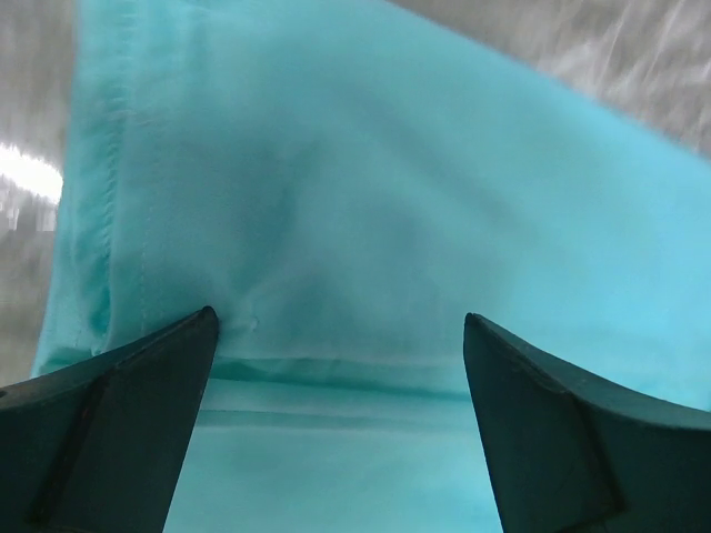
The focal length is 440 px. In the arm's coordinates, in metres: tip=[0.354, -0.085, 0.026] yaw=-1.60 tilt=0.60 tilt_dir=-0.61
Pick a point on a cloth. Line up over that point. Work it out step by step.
Cloth: at (339, 174)
Where the gripper would land: (331, 312)
Offset right in the image ≈ 0.006 m
Offset up in the image ≈ 0.047 m
Image right, in the arm's axes = (cos(yaw), sin(yaw)) = (cos(-1.60), sin(-1.60)) = (-0.029, -1.000)
Image up, in the arm's axes = (-sin(yaw), cos(yaw)) = (1.000, -0.029)
Move = offset right × image right + offset up × image up = 0.006 × (-0.029, -1.000) + 0.047 × (1.000, -0.029) = (0.047, -0.007) m
New position = tip + move = (0.354, -0.085) + (0.047, -0.007) = (0.401, -0.092) m
Distance to move = √(0.047² + (-0.007)²) = 0.048 m
Lined up before moving (within 0.02 m)? 0.048 ≥ 0.02, so no
